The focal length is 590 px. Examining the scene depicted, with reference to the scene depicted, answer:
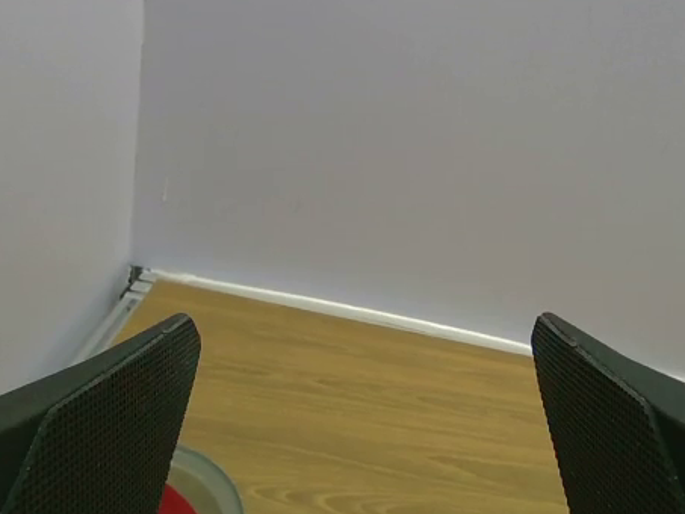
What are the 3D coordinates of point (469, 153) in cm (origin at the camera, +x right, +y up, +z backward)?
(16.2, 13.1, -74.2)

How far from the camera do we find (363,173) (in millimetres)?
764

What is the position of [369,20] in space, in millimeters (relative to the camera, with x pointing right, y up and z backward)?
(32, 274, -682)

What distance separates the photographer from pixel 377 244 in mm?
806

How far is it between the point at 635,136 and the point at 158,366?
2.412 ft

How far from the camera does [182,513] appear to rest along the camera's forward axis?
0.416 meters

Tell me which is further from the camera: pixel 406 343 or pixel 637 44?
pixel 406 343

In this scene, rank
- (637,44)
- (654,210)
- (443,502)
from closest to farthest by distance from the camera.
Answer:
(443,502), (637,44), (654,210)

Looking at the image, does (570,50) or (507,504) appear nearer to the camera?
(507,504)

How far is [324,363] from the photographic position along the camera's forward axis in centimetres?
71.4

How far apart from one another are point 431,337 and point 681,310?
0.366 metres

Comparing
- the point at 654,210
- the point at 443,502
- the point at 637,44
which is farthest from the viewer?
the point at 654,210

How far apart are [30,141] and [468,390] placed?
1.756 ft

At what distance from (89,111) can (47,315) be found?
21.2 centimetres

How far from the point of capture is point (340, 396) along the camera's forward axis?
2.186 ft

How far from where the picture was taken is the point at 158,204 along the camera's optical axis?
0.805m

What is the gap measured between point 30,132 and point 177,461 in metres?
0.300

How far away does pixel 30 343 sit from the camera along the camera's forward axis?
0.602 metres

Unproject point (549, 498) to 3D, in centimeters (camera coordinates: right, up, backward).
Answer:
(21.2, -24.6, -58.9)

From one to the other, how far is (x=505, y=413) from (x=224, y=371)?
0.333 metres

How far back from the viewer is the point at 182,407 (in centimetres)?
14.3

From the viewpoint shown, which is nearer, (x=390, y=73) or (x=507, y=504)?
(x=507, y=504)

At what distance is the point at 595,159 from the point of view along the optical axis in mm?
731
